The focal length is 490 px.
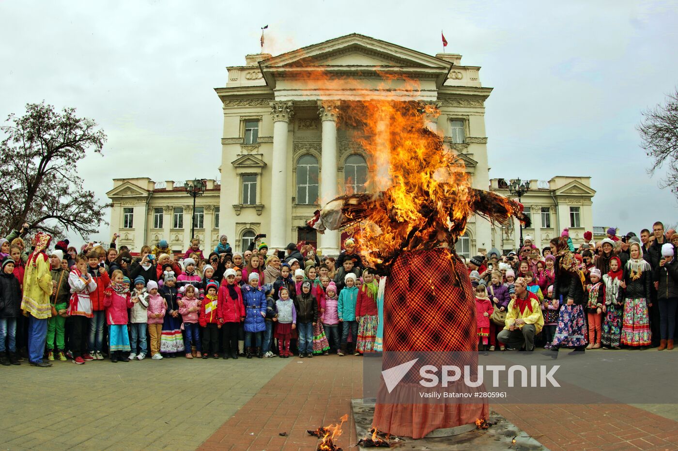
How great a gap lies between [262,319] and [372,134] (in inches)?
250

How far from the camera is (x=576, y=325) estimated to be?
9.23 m

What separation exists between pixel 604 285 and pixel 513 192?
18183 millimetres

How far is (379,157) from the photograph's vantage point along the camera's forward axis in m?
5.28

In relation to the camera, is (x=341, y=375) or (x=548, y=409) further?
(x=341, y=375)

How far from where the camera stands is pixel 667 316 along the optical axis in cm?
965

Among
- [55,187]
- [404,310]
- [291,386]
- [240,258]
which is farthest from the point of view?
[55,187]

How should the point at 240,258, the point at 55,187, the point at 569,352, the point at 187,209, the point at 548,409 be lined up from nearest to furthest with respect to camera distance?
the point at 548,409 → the point at 569,352 → the point at 240,258 → the point at 55,187 → the point at 187,209

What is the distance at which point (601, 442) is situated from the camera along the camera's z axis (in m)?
4.36

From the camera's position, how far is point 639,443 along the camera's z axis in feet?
14.0

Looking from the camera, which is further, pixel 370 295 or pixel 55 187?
pixel 55 187

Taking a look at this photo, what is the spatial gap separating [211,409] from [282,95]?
2922 centimetres

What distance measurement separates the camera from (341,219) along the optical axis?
5.15m

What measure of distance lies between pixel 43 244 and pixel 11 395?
3.70 meters

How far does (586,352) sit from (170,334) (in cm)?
851

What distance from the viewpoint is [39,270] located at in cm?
884

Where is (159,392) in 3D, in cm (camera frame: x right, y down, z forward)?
(-242, 225, 658)

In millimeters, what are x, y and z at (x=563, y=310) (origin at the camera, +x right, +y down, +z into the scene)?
(4321, 1628, 9383)

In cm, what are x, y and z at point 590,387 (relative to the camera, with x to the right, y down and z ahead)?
(338, 217, 656)

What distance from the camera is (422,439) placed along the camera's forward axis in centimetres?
425

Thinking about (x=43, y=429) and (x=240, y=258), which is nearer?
(x=43, y=429)

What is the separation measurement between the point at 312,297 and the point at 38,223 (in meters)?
21.1

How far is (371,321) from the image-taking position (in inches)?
434
